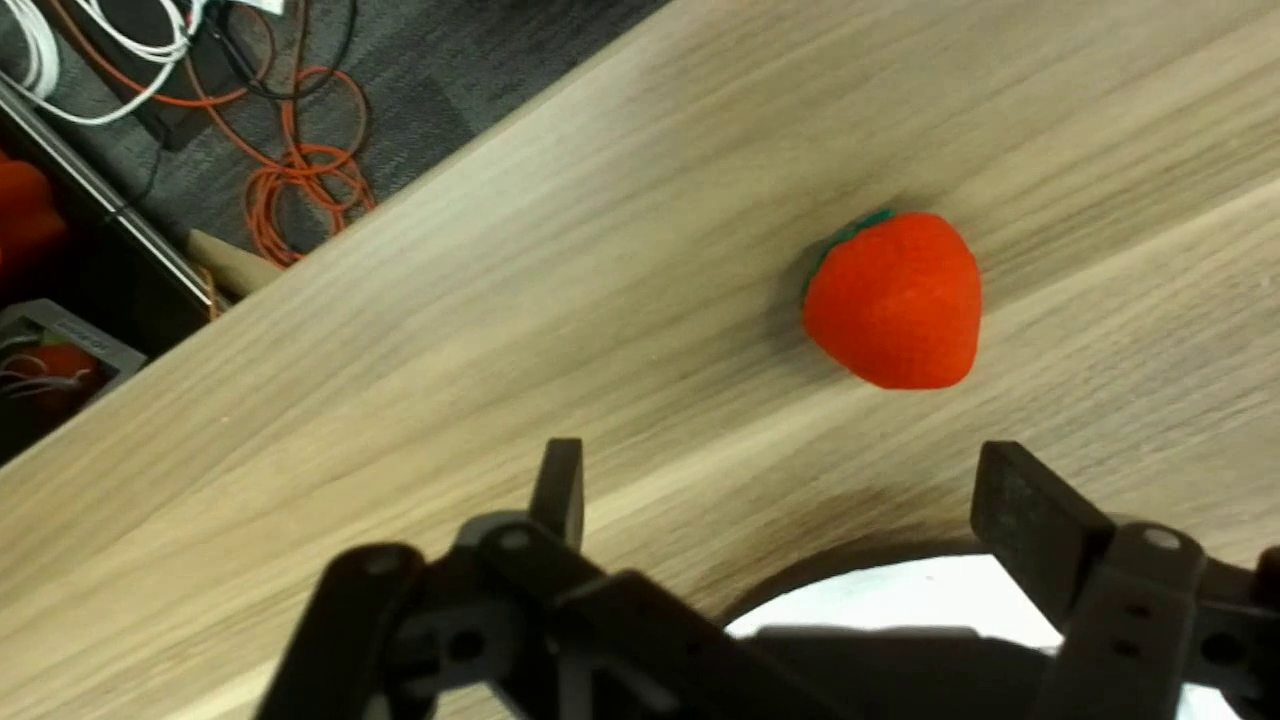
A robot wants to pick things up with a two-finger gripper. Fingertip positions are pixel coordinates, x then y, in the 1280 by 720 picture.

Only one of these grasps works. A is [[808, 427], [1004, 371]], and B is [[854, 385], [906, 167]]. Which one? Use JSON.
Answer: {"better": "B", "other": "slips"}

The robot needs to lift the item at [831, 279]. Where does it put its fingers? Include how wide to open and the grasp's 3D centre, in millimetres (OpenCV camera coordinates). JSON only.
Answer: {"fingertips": [[780, 351], [984, 205]], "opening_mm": 67, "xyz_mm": [65, -23, 205]}

